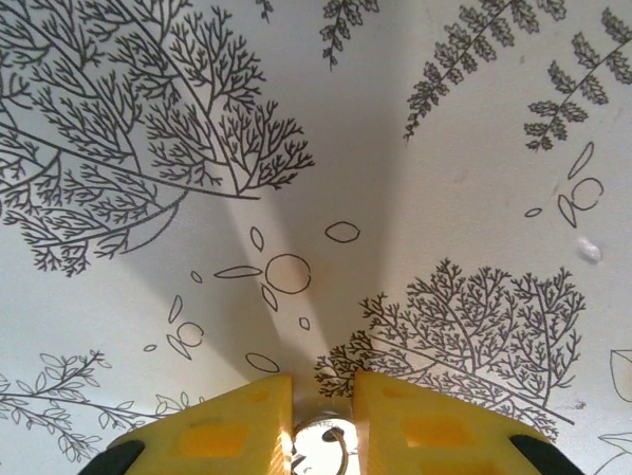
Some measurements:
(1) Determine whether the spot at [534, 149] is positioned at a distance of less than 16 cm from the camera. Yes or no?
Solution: Yes
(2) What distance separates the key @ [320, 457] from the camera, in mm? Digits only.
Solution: 99
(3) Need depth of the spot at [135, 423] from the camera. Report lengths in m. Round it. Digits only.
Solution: 0.10
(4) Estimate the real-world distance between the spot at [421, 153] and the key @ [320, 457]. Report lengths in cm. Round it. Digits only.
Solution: 7
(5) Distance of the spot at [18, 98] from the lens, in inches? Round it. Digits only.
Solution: 3
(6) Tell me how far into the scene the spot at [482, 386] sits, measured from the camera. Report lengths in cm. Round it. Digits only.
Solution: 9
